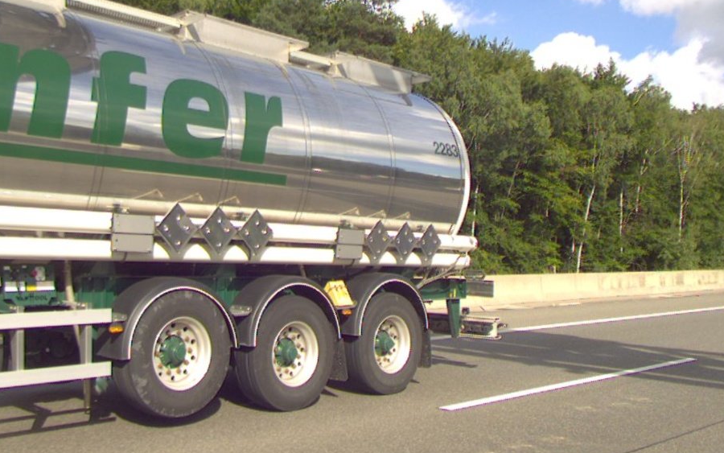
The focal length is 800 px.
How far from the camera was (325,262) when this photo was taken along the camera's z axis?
26.9 feet

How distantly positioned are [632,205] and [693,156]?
7.56 m

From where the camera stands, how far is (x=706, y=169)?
82672 millimetres

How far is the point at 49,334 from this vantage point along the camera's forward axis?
7.63 meters

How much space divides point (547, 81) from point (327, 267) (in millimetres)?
57795

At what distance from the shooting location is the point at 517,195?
6227 cm

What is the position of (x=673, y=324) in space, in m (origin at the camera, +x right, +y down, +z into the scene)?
(6.32, 1.95, 17.35)

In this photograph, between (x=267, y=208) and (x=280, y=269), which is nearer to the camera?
(x=267, y=208)

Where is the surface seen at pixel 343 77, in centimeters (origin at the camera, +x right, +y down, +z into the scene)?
(-22, -149, 839)

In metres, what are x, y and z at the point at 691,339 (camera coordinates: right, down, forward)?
(5.51, 1.87, 14.35)

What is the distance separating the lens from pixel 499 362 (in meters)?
10.9

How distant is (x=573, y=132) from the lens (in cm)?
6764

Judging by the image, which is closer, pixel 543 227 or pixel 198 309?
pixel 198 309

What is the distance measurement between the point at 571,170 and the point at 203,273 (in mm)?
60726

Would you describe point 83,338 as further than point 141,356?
Yes

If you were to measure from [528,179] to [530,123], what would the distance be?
724cm

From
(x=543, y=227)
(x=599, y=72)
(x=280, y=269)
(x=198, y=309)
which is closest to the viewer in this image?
(x=198, y=309)

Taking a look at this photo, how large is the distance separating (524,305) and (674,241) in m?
62.1

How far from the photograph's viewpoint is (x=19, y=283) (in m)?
7.34

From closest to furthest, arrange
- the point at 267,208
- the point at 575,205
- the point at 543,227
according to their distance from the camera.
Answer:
1. the point at 267,208
2. the point at 575,205
3. the point at 543,227

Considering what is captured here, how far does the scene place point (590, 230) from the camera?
6907 cm

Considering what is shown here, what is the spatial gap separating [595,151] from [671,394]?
62.2 metres

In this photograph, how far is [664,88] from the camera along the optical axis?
77.2 meters
